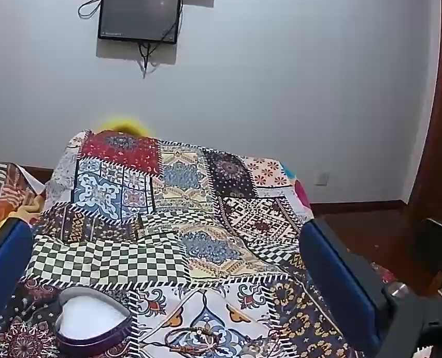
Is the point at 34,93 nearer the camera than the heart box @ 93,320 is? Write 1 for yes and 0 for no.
0

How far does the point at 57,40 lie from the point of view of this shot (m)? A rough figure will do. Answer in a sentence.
It's roughly 1.4 meters from the lens.

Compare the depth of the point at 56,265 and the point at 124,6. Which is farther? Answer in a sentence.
The point at 124,6 is deeper.

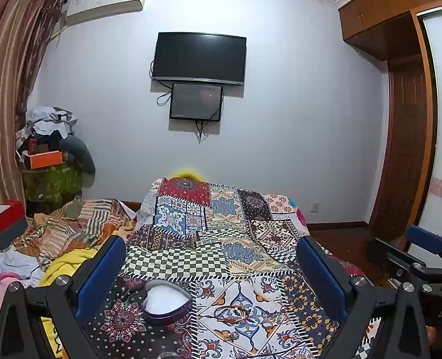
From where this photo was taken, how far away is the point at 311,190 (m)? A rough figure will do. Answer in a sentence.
It's about 1.8 meters away.

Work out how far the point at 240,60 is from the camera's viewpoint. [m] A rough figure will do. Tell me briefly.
Depth: 1.4 meters.

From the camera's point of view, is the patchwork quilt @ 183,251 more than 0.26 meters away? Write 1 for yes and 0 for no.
1

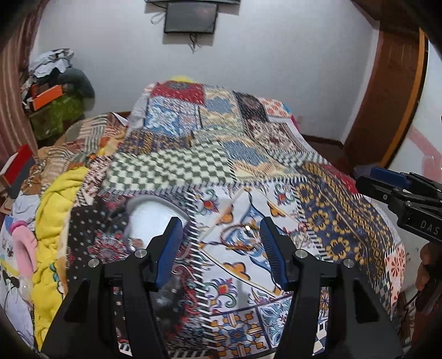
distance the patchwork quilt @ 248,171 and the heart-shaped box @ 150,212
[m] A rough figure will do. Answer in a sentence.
My estimate is 0.2 meters.

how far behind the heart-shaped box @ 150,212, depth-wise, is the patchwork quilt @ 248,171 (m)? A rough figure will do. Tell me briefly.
Looks like 0.1 meters.

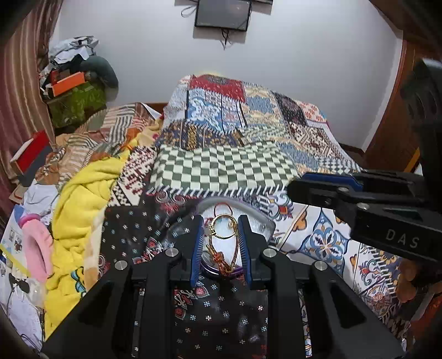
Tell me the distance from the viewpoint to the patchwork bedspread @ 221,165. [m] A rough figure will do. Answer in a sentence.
The patchwork bedspread @ 221,165 sits about 0.3 meters away.

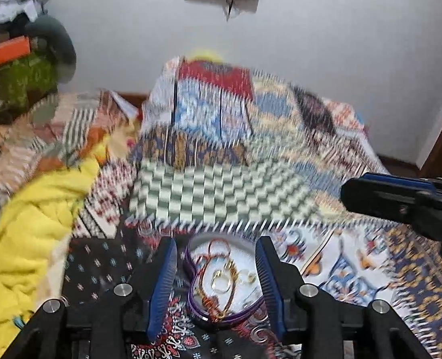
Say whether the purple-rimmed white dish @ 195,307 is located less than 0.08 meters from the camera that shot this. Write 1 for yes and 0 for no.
0

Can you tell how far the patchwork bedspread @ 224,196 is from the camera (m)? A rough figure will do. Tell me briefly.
Depth: 0.3 meters.

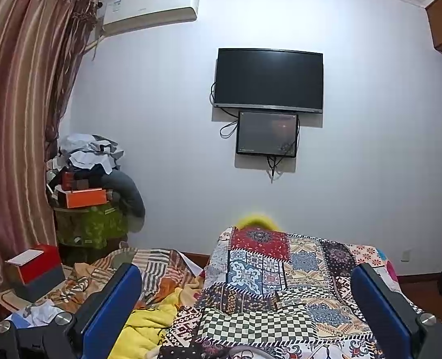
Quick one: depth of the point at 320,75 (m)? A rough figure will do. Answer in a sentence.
That's 1.5 meters.

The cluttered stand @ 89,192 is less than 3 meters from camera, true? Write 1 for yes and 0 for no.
1

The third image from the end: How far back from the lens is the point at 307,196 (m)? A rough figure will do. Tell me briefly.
0.1 meters from the camera.

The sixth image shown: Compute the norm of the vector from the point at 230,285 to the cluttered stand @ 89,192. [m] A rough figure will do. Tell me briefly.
Around 1.2 meters, point to point.

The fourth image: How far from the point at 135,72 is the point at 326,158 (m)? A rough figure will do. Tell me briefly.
Close to 1.5 meters.

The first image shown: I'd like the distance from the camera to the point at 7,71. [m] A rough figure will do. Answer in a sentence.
It's about 1.4 meters away.

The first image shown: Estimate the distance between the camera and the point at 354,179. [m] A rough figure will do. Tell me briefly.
Estimated at 2.1 meters.

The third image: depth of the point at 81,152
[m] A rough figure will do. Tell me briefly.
Roughly 0.6 meters.

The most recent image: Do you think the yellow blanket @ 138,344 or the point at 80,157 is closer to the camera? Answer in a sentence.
Pretty sure it's the yellow blanket @ 138,344.

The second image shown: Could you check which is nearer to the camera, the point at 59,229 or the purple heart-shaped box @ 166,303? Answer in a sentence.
The purple heart-shaped box @ 166,303 is the nearer one.

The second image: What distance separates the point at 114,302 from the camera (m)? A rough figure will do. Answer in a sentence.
It's 0.3 meters away.

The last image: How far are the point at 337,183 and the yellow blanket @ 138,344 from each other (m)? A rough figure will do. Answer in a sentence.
I'd say 1.6 meters.

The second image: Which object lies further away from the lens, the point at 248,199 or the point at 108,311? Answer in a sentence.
The point at 248,199 lies farther out.

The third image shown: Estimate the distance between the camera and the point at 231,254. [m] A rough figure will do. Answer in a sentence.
The depth is 0.2 meters.

